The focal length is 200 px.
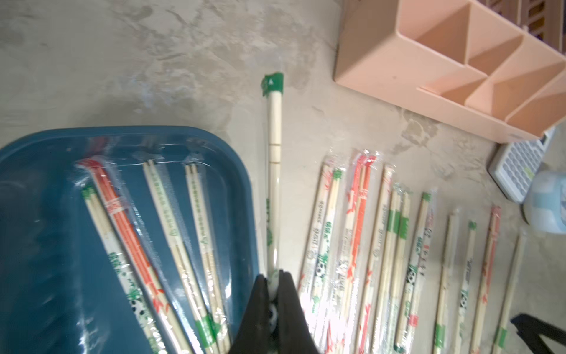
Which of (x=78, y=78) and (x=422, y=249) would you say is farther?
(x=422, y=249)

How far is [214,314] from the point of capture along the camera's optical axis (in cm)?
19.7

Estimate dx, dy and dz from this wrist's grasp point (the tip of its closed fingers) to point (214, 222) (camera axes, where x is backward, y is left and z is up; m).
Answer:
(-0.107, 0.063, 0.003)

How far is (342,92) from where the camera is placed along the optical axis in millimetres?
251

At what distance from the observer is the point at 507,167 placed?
31.1cm

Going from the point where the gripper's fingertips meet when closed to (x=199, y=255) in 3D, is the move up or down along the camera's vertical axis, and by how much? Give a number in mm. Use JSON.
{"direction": "down", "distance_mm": 27}

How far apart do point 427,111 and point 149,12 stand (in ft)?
1.113

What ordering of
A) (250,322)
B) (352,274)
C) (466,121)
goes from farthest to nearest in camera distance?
(466,121) → (352,274) → (250,322)

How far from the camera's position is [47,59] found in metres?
0.171

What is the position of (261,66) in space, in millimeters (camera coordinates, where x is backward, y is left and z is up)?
(-224, 18, 112)

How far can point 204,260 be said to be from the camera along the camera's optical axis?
0.651 feet

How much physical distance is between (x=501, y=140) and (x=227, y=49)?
43.1cm

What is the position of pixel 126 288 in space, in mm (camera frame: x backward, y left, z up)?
(-179, 136, -98)

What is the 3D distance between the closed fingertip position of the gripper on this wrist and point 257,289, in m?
0.023

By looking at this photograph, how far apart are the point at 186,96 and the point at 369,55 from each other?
0.184 m

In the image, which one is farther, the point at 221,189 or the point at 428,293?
the point at 428,293

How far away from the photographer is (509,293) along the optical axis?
12.83 inches

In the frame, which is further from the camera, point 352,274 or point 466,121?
point 466,121

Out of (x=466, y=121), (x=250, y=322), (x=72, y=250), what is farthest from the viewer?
(x=466, y=121)

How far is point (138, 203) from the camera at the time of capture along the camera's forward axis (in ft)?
0.607

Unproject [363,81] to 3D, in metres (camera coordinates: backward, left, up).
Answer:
(-0.228, -0.100, 0.098)

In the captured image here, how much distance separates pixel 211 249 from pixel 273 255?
0.135 metres

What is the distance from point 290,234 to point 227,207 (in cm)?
7.8

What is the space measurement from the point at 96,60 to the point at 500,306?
624 mm

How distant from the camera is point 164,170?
19.2 centimetres

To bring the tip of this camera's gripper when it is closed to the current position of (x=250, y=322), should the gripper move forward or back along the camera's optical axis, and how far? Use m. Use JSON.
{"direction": "back", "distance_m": 0.033}

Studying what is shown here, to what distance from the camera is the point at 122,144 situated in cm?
15.2
